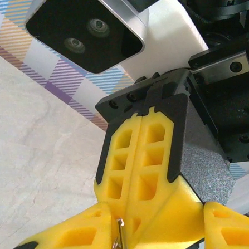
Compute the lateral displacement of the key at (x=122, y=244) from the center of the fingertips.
Left: 0.013 metres
